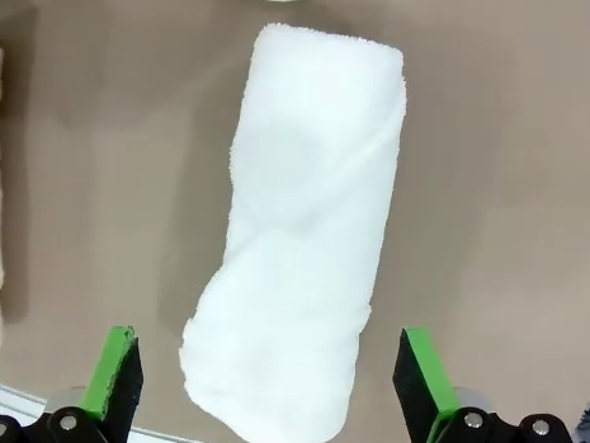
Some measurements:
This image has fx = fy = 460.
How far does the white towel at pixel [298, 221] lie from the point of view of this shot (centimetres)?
About 19.7 centimetres
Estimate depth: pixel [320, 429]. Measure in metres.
About 0.237 metres
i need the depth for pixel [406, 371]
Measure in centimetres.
About 12.7 centimetres
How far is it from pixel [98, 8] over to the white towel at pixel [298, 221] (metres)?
About 0.177 metres
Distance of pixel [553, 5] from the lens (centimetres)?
About 23.0 centimetres
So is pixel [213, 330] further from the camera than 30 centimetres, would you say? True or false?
False
